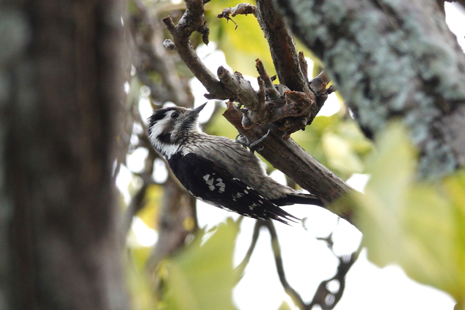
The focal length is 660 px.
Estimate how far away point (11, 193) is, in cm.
18.9
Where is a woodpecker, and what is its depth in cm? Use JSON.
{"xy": [219, 168], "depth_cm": 41.4}
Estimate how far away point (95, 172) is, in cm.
19.3
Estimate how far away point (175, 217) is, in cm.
47.2
